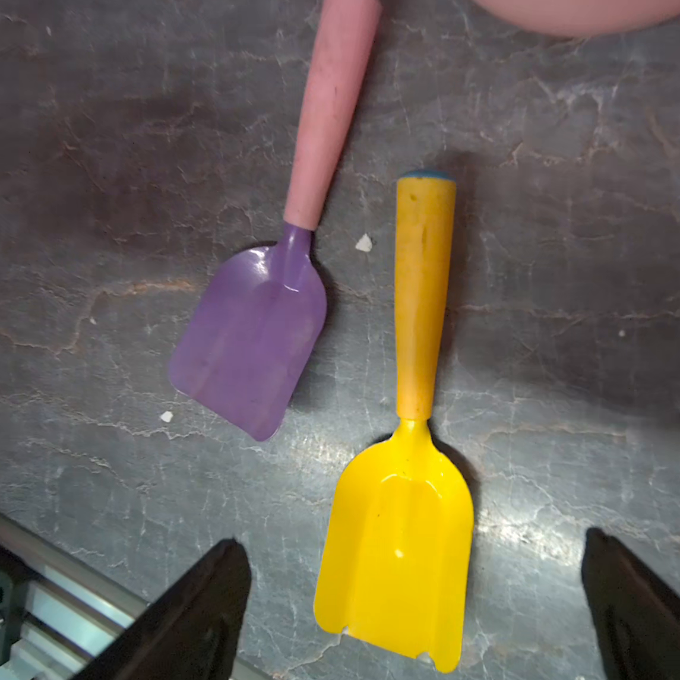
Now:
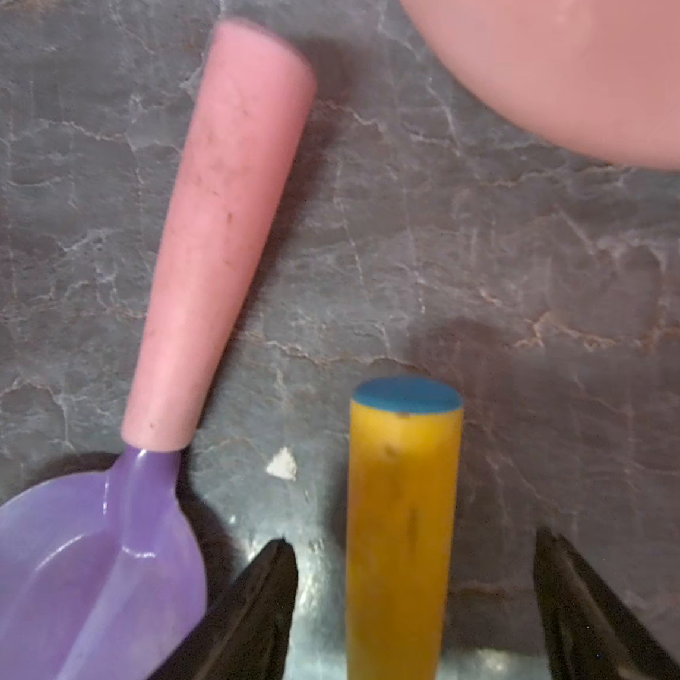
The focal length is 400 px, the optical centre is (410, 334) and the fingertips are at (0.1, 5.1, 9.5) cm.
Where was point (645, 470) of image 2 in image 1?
[577, 237]
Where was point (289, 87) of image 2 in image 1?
[367, 9]
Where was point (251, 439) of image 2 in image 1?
[347, 230]
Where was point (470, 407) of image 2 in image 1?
[471, 203]
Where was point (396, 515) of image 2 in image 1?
[416, 231]
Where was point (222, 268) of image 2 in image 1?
[332, 120]
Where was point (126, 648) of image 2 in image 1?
[289, 335]
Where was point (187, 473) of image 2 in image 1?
[314, 249]
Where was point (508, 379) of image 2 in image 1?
[494, 187]
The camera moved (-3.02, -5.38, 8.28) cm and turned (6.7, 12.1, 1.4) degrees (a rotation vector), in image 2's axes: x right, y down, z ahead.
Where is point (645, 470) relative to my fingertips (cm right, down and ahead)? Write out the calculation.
Match in image 1: (577, 237)
Lens distortion: small, but non-square pixels can throw off triangulation
Depth by eye ≈ 10.9 cm
Right of the camera ≈ 6.4 cm
Down from the camera ≈ 3.4 cm
From the fingertips = (right, down, depth) − fingertips = (6.4, 3.4, 10.9) − (0.1, 5.1, 9.5) = (6.3, -1.7, 1.4) cm
Between the fingers? no
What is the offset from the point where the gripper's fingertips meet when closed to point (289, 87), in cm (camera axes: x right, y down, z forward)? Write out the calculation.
Match in image 1: (367, 9)
Lens distortion: small, but non-square pixels can throw off triangulation
Depth by eye ≈ 9.5 cm
Right of the camera ≈ -2.9 cm
Down from the camera ≈ -5.5 cm
From the fingertips = (right, down, depth) − fingertips = (-2.9, -5.5, 9.5) − (0.1, 5.1, 9.5) = (-3.0, -10.6, 0.0) cm
Between the fingers? no
